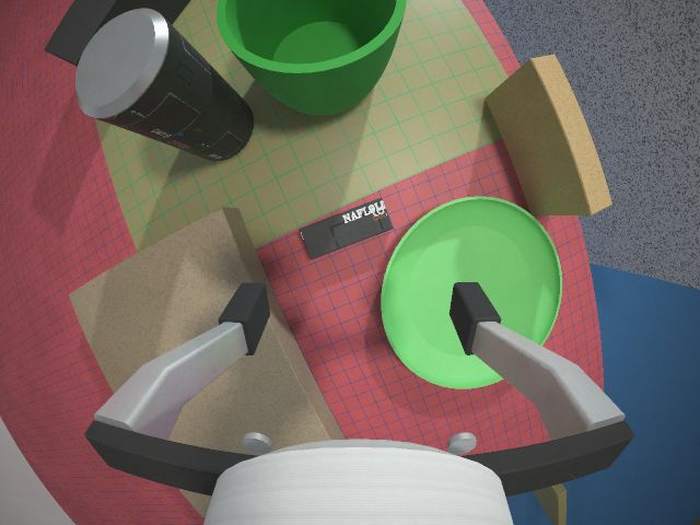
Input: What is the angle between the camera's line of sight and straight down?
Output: About 7°
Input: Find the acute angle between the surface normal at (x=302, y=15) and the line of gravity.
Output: About 81°
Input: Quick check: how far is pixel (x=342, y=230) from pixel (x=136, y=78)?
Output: About 15 centimetres
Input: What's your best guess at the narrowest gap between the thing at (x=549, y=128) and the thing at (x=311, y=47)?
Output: About 8 centimetres
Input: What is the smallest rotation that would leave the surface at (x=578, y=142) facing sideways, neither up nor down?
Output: About 90°
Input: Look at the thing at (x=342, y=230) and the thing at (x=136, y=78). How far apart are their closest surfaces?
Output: About 7 centimetres
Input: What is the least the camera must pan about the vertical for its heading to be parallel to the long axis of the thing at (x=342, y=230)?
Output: About 65°
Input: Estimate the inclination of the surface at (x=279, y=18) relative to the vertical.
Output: About 7°
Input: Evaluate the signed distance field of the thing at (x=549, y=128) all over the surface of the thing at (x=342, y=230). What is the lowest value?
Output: About 11 centimetres
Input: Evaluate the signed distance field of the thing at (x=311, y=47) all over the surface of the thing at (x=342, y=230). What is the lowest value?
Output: About 7 centimetres
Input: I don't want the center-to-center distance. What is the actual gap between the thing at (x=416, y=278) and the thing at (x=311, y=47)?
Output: About 9 centimetres
